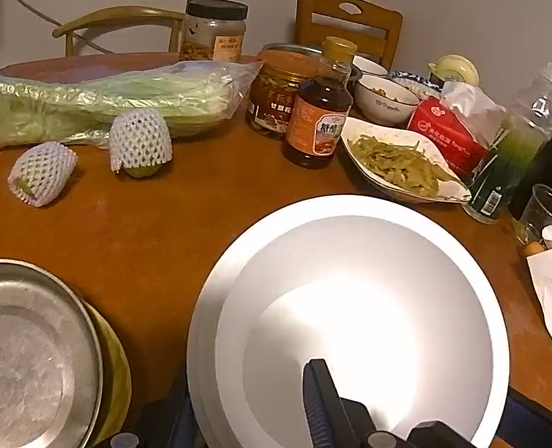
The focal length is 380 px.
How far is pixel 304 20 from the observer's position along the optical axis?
111.8 centimetres

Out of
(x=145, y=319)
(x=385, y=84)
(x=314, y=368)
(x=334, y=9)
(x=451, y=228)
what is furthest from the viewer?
(x=334, y=9)

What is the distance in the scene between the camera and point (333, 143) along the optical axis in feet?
1.371

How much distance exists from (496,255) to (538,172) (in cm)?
16.2

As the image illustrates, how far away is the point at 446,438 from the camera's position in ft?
0.266

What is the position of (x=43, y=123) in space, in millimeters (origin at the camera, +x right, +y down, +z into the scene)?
(-243, -116, 335)

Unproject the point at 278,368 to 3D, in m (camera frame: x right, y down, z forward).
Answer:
(0.001, 0.056, 0.137)

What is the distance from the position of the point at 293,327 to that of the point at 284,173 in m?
0.289

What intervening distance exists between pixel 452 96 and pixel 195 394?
21.88 inches

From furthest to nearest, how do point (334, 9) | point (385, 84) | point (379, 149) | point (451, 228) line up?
point (334, 9) → point (385, 84) → point (379, 149) → point (451, 228)

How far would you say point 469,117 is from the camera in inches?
19.51

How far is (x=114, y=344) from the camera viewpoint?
0.181m

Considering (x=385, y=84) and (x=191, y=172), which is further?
(x=385, y=84)

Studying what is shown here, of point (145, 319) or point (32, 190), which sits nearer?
point (145, 319)

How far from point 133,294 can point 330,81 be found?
0.959 feet

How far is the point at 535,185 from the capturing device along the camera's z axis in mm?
419

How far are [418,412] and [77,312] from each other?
0.177m

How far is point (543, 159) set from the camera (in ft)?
1.428

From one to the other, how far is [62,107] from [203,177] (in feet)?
0.551

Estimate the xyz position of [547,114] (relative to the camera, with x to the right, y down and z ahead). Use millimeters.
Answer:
(318, -140, 343)

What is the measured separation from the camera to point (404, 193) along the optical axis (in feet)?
1.288

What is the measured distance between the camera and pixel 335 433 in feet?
0.253
